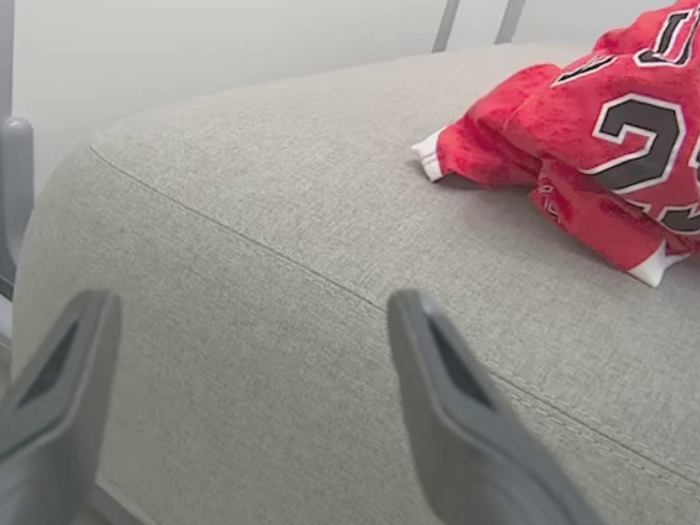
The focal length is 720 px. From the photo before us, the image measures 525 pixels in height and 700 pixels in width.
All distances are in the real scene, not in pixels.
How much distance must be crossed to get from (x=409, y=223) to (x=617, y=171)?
0.348ft

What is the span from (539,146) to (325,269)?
4.95 inches

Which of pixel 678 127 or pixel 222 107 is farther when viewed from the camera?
pixel 222 107

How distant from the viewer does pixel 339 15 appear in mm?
1182

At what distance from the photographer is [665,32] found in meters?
0.371

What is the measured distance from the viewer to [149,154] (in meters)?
0.447

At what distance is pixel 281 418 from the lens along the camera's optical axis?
36.9 cm

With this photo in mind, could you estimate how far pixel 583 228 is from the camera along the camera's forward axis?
38.4 centimetres

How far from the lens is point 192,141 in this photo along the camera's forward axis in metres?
0.455

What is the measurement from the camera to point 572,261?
15.24 inches

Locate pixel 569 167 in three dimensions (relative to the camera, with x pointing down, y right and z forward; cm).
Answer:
(-4.9, 11.4, 38.2)

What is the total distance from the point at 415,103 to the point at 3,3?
0.401 metres

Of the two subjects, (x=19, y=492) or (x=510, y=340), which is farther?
(x=510, y=340)

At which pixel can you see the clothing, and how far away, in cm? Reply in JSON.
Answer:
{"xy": [658, 151], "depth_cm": 34.6}

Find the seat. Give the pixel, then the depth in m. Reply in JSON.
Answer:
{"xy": [366, 341], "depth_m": 0.349}

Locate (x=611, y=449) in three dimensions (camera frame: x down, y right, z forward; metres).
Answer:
(0.078, 0.109, 0.307)

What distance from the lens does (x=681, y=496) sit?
296 mm

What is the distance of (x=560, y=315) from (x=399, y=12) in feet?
3.733

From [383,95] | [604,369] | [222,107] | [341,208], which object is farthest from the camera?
[383,95]
